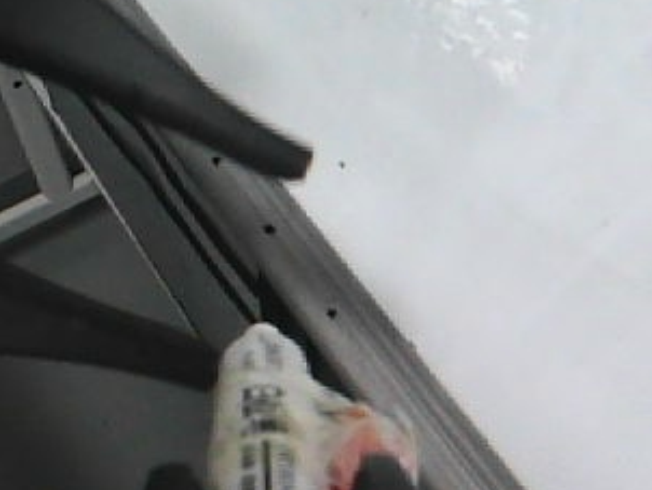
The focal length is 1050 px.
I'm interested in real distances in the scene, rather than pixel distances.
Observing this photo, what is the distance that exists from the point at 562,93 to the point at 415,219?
0.154 feet

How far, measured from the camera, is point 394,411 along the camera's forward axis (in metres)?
0.255

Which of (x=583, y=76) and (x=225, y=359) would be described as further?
(x=583, y=76)

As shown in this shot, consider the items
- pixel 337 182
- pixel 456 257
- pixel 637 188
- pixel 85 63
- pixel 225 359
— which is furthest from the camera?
pixel 337 182

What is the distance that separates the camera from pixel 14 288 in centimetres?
17.1

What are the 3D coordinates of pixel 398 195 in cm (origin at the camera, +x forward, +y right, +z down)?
(26.8, 1.8, -1.3)

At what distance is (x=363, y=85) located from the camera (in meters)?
0.278

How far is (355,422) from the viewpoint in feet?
0.418

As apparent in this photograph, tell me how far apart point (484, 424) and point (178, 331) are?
89 millimetres

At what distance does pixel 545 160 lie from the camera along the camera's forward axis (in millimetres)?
244

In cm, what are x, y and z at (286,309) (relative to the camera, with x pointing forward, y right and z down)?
(28.0, -1.1, 1.7)

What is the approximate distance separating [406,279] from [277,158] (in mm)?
90

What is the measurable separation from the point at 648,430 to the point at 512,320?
0.126 ft

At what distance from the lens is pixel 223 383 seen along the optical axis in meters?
0.134

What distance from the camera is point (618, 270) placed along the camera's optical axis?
0.756 ft

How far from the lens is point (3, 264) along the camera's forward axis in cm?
17.5

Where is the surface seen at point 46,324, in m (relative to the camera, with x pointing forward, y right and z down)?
(0.173, -0.046, 0.013)

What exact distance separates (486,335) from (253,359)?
0.123m

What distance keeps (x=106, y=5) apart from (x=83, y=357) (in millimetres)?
59

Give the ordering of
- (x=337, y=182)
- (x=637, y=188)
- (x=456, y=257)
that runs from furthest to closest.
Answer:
(x=337, y=182)
(x=456, y=257)
(x=637, y=188)

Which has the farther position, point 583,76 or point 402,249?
point 402,249

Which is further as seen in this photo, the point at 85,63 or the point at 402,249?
the point at 402,249

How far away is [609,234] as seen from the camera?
23.2cm
